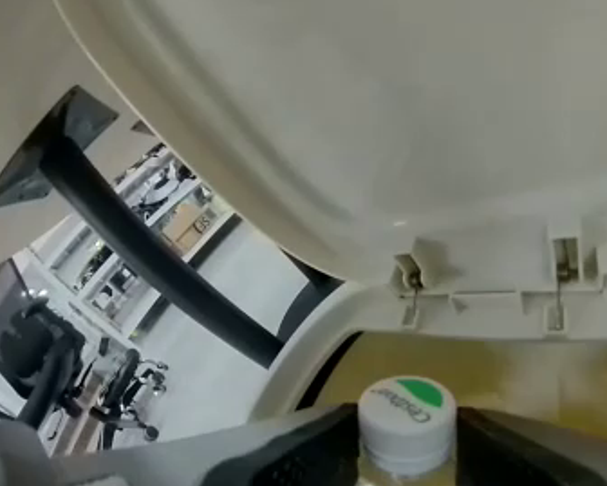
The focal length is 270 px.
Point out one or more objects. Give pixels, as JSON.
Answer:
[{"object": "raised lid", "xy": [434, 38]}]

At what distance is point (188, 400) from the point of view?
1046 mm

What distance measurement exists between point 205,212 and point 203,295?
2259 mm

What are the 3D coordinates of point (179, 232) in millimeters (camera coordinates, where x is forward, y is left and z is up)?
(2487, 1077, 106)

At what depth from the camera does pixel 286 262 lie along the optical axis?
51.60 inches

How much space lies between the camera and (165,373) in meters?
1.42

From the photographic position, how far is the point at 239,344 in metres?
0.55

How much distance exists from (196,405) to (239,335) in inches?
26.49

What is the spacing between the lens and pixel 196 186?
104.74 inches

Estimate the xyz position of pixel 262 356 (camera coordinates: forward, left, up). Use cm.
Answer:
(57.0, 9.5, -23.5)

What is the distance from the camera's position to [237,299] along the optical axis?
139.4 cm

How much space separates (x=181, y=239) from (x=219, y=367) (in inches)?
66.55

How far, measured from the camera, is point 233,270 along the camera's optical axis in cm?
181.1

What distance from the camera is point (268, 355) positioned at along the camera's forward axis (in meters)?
0.57
